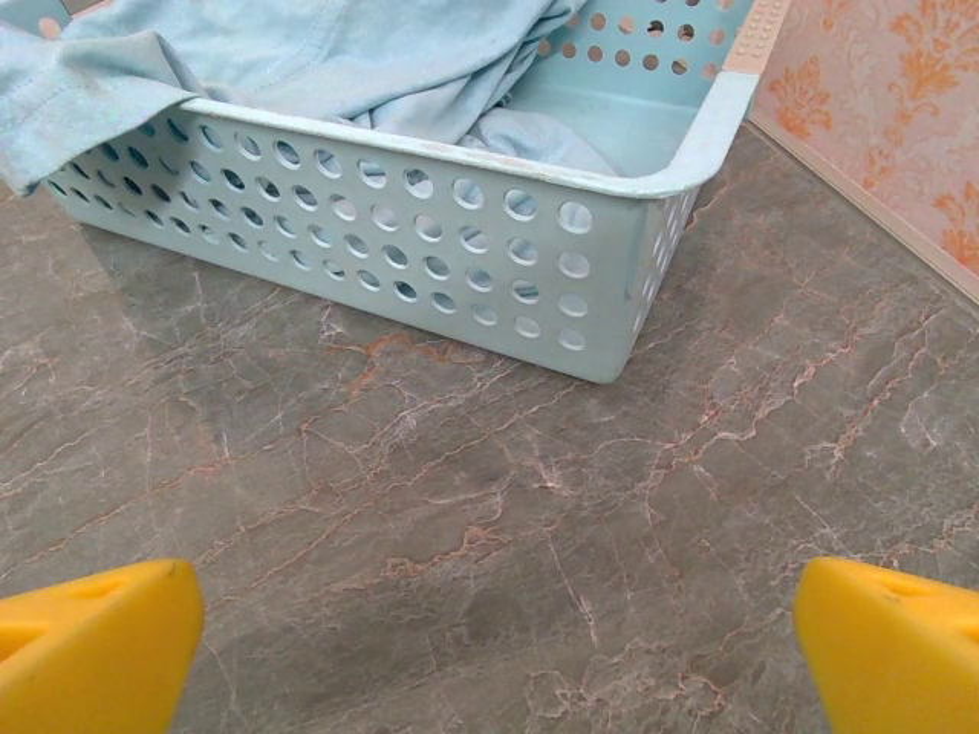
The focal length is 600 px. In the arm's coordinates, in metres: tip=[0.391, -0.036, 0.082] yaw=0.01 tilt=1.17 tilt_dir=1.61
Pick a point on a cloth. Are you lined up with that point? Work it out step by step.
Cloth: at (354, 52)
Going straight down, the gripper lands at: (519, 690)
Error right in the picture ≈ -0.067 m
Error up in the picture ≈ 0.255 m
Picture right, in the arm's axes = (cos(yaw), sin(yaw)) = (cos(0.01), sin(0.01)) = (1.000, 0.010)
Picture up, in the arm's axes = (-sin(yaw), cos(yaw)) = (-0.010, 1.000)
Move = error right * picture right + error up * picture up = -0.067 * (1.000, 0.010) + 0.255 * (-0.010, 1.000) = (-0.070, 0.254) m
Target = tip + move = (0.391, -0.036) + (-0.070, 0.254) = (0.321, 0.218) m
Distance to move = sqrt((-0.070)^2 + 0.254^2) = 0.263 m
Lined up (within 0.02 m)? 0.263 >= 0.02, so no
